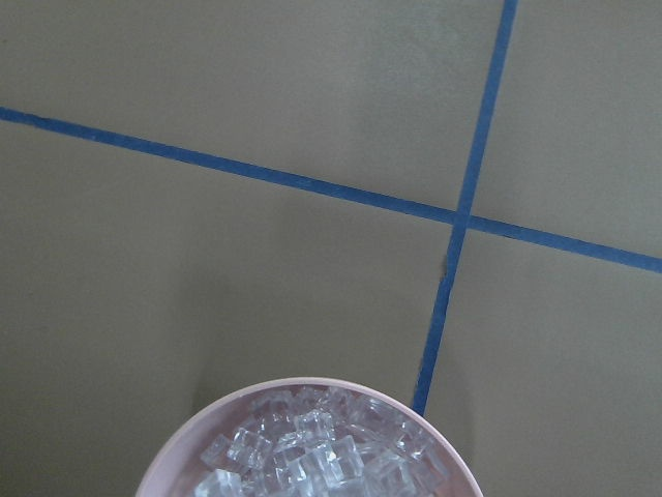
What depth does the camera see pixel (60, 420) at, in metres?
Looks like 0.363 m.
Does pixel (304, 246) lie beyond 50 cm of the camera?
No.
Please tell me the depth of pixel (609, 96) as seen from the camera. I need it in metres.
0.357 m.
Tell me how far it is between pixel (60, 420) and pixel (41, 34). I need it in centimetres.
They're about 30.4 cm apart.
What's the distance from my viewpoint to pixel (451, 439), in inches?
Depth: 13.7 in.
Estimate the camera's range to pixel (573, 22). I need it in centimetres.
It's roughly 36.2 cm from the lens.
